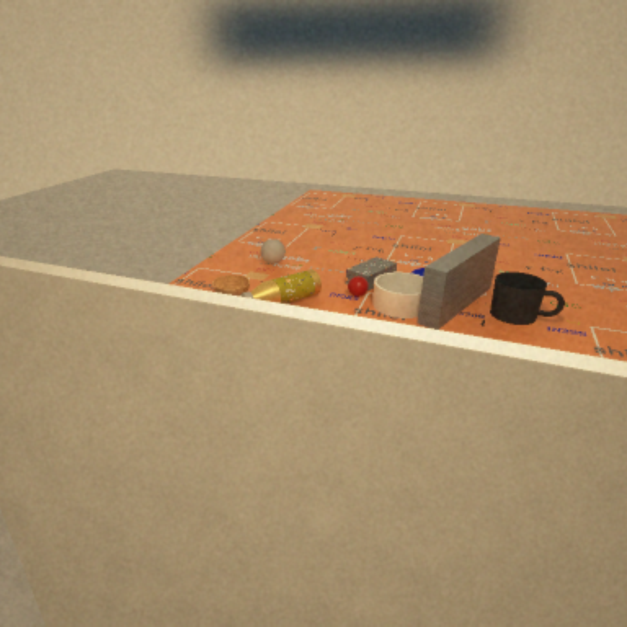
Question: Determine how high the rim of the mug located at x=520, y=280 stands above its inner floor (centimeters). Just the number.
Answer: 6.4

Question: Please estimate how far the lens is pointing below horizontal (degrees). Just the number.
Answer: 27

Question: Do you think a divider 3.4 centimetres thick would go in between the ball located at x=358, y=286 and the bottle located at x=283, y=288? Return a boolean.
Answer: true

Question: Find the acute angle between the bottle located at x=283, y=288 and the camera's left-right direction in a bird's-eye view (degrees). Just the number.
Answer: 36

